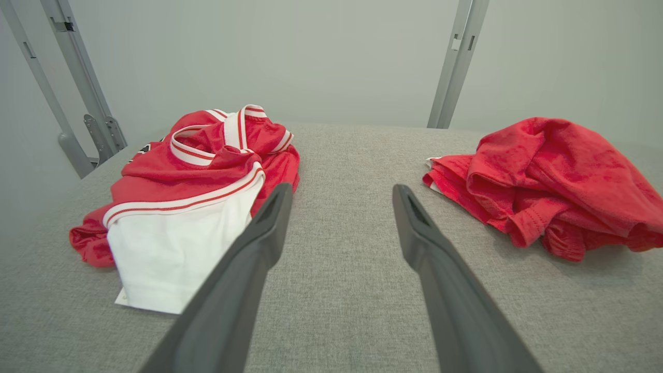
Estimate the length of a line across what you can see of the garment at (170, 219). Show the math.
Physical size ≈ 21.9 cm
Opposite edges: (119, 274), (267, 117)
Size in the image = √((267 − 119)² + (274 − 117)²) = 216 px
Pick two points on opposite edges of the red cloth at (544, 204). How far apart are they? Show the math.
Physical size ≈ 11.6 cm
Opposite edges: (516, 246), (595, 132)
Size in the image = √((595 − 516)² + (246 − 132)²) = 139 px
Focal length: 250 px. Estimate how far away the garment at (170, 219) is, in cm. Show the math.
Depth = focal length × physical size / size in the image = 250 × 21.9 / 216 = 25.3 cm
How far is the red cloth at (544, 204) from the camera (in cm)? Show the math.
Depth = focal length × physical size / size in the image = 250 × 11.6 / 139 = 20.9 cm
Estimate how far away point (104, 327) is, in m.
0.163
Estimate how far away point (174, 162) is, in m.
0.264
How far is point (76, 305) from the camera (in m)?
0.173
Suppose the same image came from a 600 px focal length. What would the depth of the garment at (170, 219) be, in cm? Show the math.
Depth = focal length × physical size / size in the image = 600 × 21.9 / 216 = 60.8 cm
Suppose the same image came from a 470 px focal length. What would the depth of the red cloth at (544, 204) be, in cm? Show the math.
Depth = focal length × physical size / size in the image = 470 × 11.6 / 139 = 39.2 cm
